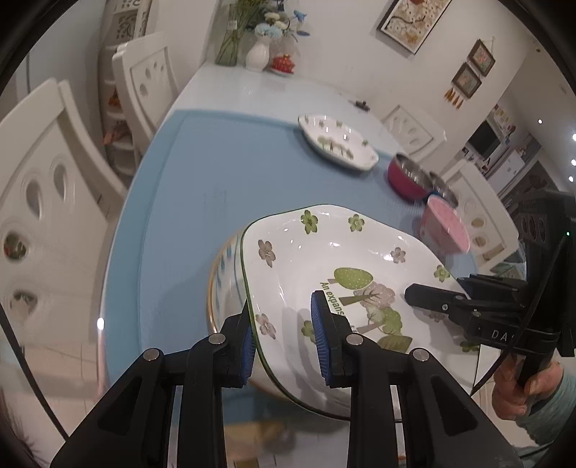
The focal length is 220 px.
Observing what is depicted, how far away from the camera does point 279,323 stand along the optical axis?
0.372ft

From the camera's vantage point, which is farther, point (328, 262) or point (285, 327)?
point (328, 262)

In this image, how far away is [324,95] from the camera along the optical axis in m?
0.750

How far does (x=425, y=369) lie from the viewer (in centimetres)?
5.4

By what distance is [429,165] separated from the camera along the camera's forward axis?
1430 millimetres

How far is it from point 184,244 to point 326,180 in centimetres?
25.4

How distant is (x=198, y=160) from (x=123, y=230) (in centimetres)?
15.1

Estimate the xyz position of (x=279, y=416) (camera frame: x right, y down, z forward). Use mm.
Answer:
(-5, 162, 155)

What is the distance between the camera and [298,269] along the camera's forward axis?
15.3cm

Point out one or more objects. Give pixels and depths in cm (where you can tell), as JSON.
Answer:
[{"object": "white chairs", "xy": [47, 187]}, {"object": "blue mat", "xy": [216, 180], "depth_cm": 28.0}, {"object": "gold-rimmed dish", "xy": [223, 274], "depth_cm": 19.0}, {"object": "plate", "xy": [324, 263], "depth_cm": 17.0}]

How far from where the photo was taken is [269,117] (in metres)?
0.462

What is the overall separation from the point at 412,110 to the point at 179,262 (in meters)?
1.085

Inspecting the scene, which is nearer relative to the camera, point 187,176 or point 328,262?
point 328,262

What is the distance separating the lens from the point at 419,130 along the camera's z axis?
0.738 metres

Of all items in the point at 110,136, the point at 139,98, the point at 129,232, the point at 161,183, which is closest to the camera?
the point at 129,232

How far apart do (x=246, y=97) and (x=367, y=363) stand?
2.040ft

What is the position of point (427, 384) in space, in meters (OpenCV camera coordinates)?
(0.045, 0.046, 0.048)

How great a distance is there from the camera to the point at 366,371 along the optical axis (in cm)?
5.9
